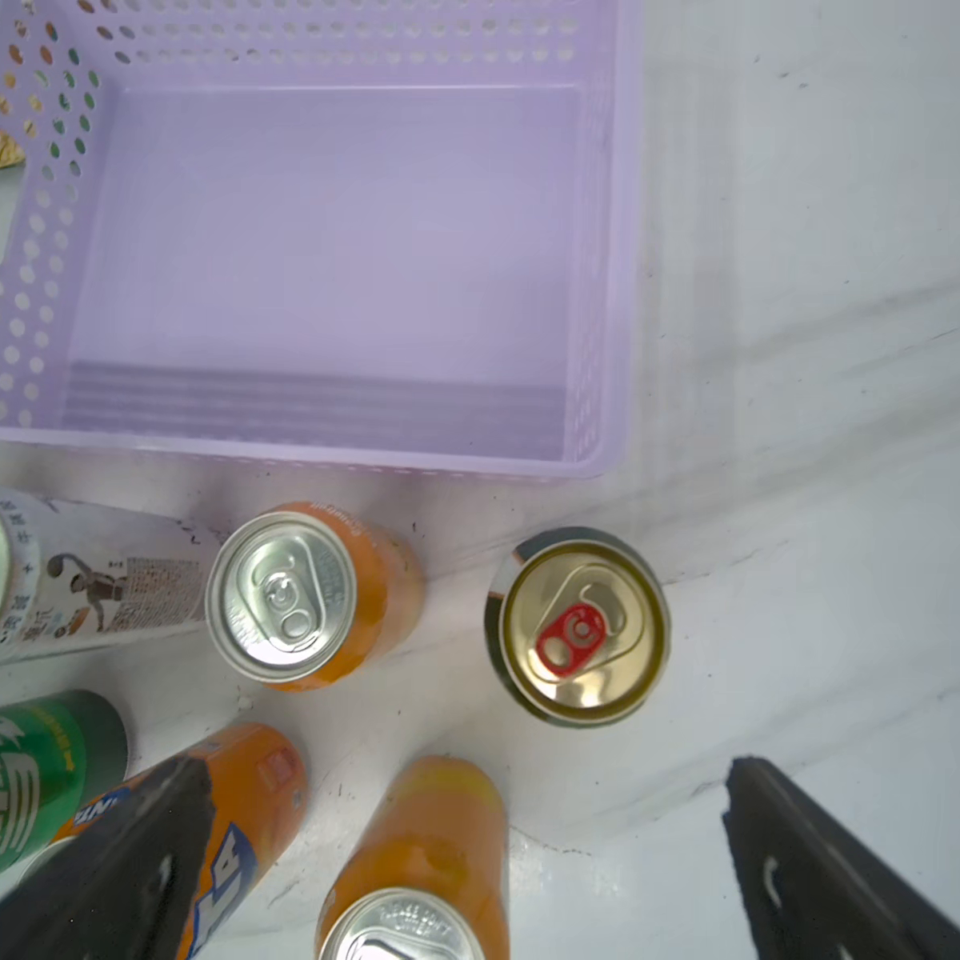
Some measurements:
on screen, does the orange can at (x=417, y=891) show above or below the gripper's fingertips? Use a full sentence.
The orange can at (x=417, y=891) appears below the gripper's fingertips in the image.
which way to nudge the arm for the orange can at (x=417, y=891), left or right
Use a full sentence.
Measured against the claw, the orange can at (x=417, y=891) lies left.
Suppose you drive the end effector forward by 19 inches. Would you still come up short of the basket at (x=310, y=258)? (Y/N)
N
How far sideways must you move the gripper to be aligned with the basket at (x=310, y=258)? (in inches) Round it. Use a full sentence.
The arm's lateral step to align the jaws with the basket at (x=310, y=258) is 4 inches left.
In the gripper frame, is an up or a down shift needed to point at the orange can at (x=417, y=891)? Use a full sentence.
In the gripper's frame, the vertical direction toward the orange can at (x=417, y=891) is down.
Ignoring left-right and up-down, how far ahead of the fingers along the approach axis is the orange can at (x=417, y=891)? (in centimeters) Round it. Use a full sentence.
In the pointing direction, the distance still to close between the jaws and the orange can at (x=417, y=891) is 3 centimeters.
